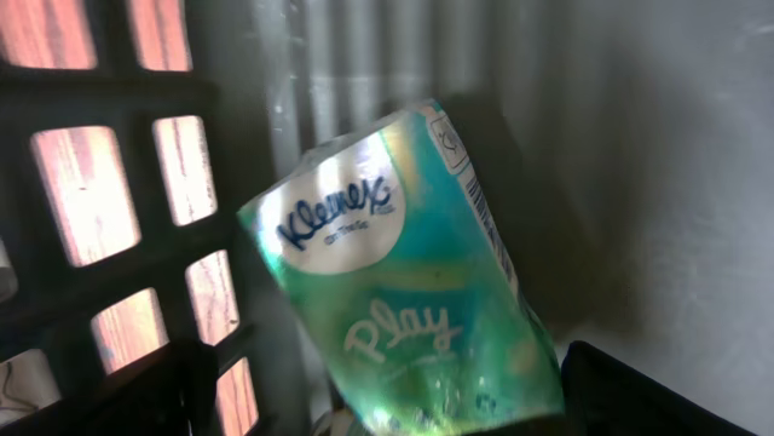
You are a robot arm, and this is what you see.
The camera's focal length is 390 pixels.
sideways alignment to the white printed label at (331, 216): 0.5 inches left
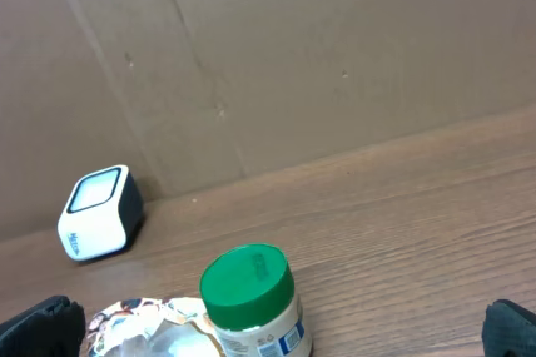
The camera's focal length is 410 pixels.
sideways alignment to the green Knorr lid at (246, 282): 1.3 inches left
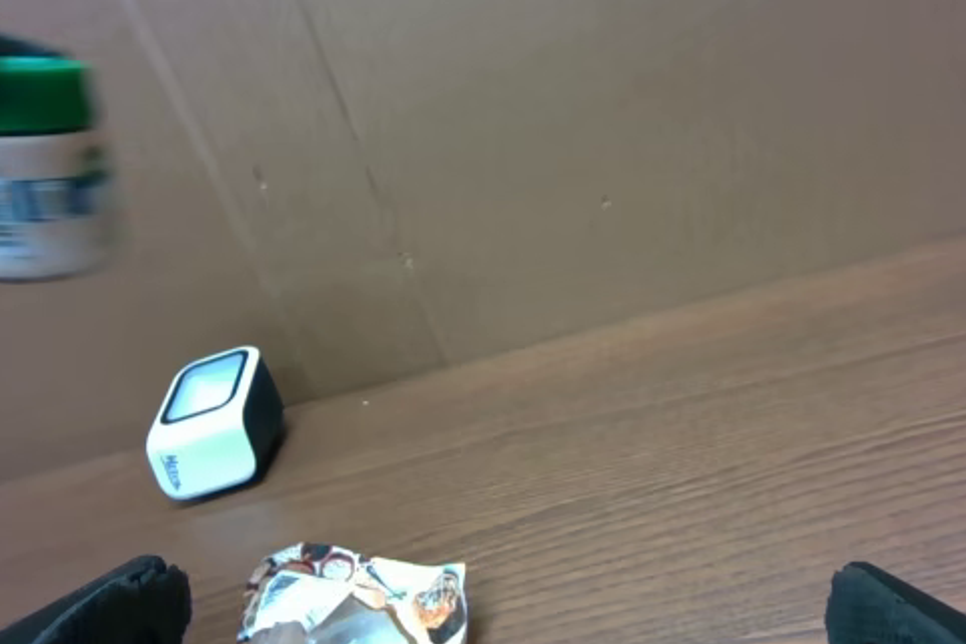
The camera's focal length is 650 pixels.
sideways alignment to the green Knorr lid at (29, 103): 7.3 inches left
